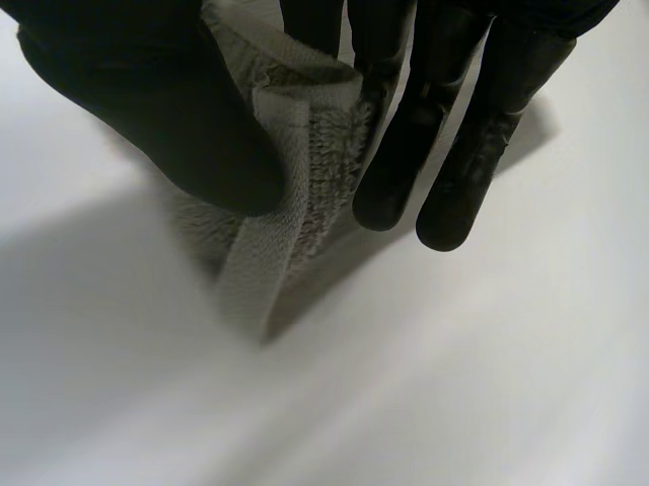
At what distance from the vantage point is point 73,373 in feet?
0.61

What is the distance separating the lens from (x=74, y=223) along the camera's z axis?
190 millimetres

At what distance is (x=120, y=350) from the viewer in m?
0.19
